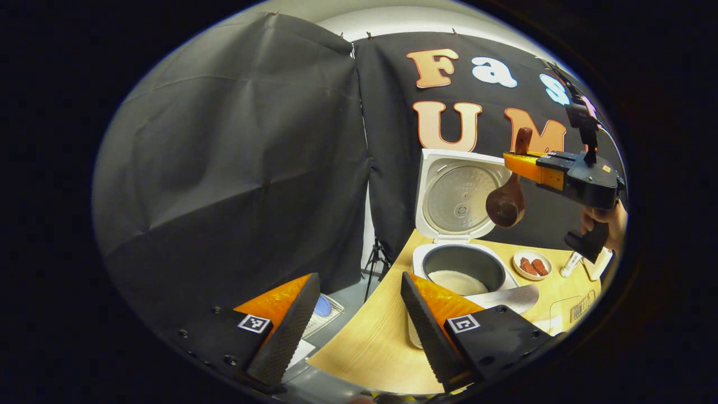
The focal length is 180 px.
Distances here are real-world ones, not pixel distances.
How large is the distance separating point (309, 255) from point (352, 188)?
17.23 inches

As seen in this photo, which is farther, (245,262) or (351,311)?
(351,311)

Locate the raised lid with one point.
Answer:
(460, 191)

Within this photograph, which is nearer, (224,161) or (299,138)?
(224,161)

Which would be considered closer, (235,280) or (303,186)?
(235,280)

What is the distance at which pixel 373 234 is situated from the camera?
1.220 meters

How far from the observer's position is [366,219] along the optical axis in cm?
117.8

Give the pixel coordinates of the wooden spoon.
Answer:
(506,197)

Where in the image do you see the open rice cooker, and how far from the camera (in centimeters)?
(463, 267), 41.3 centimeters

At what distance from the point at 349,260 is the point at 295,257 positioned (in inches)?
23.62

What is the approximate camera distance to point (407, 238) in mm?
1098

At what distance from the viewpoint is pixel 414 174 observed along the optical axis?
0.924 meters

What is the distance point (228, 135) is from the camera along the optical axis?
1.040 ft

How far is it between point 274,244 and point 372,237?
80.9cm

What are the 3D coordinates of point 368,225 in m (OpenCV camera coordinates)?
(0.063, 0.147, 1.197)

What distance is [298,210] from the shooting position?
23.68 inches

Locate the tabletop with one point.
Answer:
(374, 341)

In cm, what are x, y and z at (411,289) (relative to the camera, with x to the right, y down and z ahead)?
(3.9, 7.1, 11.7)

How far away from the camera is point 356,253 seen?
1.215 m

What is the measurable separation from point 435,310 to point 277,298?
0.333 ft

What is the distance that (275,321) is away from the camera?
70 mm
